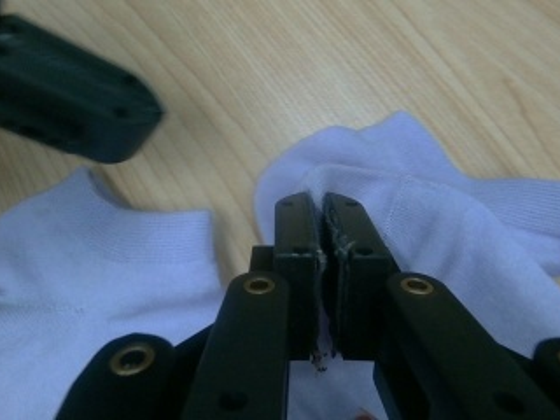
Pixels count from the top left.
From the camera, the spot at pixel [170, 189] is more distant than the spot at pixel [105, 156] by 3.8 centimetres.
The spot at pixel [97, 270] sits 12.5 centimetres from the camera.
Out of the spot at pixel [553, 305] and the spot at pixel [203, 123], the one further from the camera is the spot at pixel [203, 123].
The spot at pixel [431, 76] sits 15.4 centimetres from the camera.
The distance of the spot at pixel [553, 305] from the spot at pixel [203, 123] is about 12.7 centimetres.
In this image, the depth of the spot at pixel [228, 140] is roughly 14.7 centimetres.
